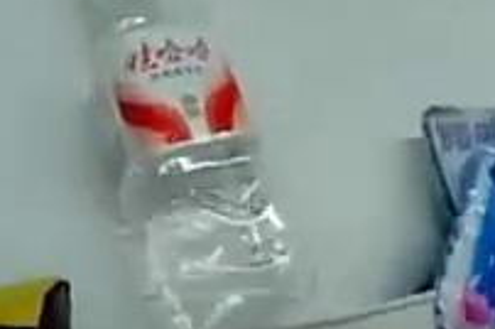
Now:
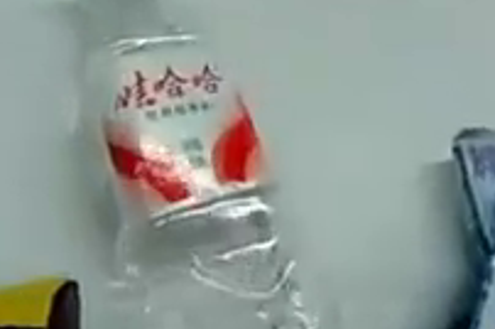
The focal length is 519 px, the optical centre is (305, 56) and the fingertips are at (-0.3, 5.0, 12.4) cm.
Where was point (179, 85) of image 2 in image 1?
[177, 53]
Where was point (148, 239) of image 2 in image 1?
[150, 182]
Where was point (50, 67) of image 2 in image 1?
[59, 50]
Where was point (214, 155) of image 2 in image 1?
[206, 108]
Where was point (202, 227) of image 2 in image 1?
[196, 171]
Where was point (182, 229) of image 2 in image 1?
[179, 174]
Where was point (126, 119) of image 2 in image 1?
[133, 80]
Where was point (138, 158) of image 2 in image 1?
[143, 110]
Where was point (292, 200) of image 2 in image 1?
[271, 153]
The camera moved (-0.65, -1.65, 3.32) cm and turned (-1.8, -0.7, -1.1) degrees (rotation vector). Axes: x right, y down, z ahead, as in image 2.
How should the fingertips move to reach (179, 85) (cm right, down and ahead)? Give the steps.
In image 1: (177, 53)
Lens distortion: small
Without the rotation = (177, 53) rotated by (1.8, 0.7, 1.1) degrees = (184, 34)
Disparity in y = 34 − 85 = -51 px
Pixels from centre = 34 − 56 = -22 px
Depth = (focal length × move down − pixels from centre × move ahead) / disparity = (519 × (-1.65) − (-22) × 3.32) / (-51) = (-856.35 − (-73.04)) / (-51) = -783.31 / (-51) = 15.4 cm
Right of the camera = (x − centre x) × depth / focal length = (179 − 305) × 15.4 / 519 = -3.7 cm
Down from the camera = (y − centre y) × depth / focal length = (85 − 56) × 15.4 / 519 = 0.9 cm
From the fingertips = (right, down, depth) − fingertips = (-3.7, 0.9, 15.4) − (-0.3, 5.0, 12.4) = (-3.4, -4.1, 3.0) cm
Would closing now pinch that exact spot? no
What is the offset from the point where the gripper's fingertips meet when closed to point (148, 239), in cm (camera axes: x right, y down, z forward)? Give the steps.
In image 1: (150, 182)
Lens distortion: too large to triangulate
Depth by eye ≈ 13.7 cm
Right of the camera ≈ -4.5 cm
Down from the camera ≈ 5.2 cm
From the fingertips = (right, down, depth) − fingertips = (-4.5, 5.2, 13.7) − (-0.3, 5.0, 12.4) = (-4.2, 0.2, 1.3) cm
Would closing now pinch that exact spot? maybe
